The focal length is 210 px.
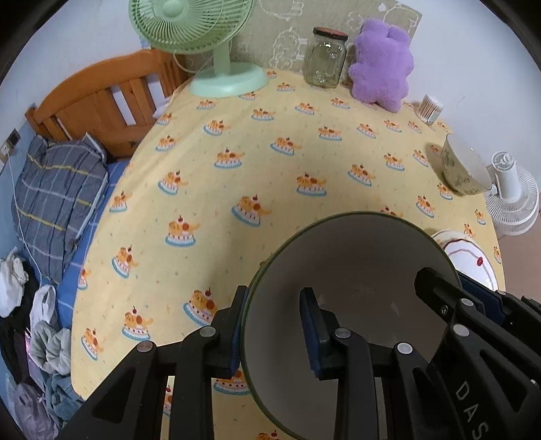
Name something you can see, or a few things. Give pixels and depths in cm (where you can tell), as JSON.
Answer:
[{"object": "flowered plate", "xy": [474, 259]}, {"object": "grey plate", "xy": [340, 272], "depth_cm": 12.2}]

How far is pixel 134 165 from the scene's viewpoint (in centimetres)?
26.8

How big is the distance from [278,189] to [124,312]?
23.3 cm

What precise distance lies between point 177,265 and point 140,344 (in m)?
0.152

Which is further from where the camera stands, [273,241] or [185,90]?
[185,90]

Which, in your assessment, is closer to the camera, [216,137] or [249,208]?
[249,208]

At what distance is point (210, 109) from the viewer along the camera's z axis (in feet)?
1.097

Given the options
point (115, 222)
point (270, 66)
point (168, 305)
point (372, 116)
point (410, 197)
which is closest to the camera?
point (168, 305)

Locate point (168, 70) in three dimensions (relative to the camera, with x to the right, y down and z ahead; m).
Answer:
(-0.268, -0.405, 0.407)

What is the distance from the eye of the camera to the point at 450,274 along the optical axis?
8.5 cm

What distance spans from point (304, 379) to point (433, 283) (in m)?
0.094

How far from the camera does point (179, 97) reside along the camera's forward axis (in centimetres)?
36.1

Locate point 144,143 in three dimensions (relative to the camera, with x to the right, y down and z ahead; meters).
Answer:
(-0.211, -0.133, 0.292)

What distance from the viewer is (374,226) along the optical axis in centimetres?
10.9

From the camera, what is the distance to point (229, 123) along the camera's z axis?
1.024ft

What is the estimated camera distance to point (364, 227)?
0.110 meters

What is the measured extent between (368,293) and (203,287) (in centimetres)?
15.3

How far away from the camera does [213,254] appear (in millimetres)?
213
